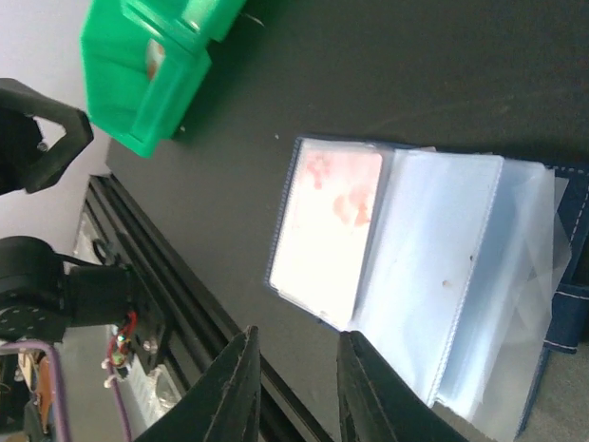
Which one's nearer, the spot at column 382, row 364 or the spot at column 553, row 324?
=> The spot at column 382, row 364
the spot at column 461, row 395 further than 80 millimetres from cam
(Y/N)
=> Y
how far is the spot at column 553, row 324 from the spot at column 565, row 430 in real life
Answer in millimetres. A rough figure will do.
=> Approximately 40 millimetres
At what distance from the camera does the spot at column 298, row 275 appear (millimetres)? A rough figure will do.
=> Approximately 218 millimetres
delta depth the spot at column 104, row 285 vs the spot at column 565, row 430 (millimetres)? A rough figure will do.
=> Approximately 243 millimetres
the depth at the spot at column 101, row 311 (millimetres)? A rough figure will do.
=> Approximately 367 millimetres
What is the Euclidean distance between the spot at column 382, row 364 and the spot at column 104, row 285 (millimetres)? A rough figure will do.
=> Approximately 366 millimetres
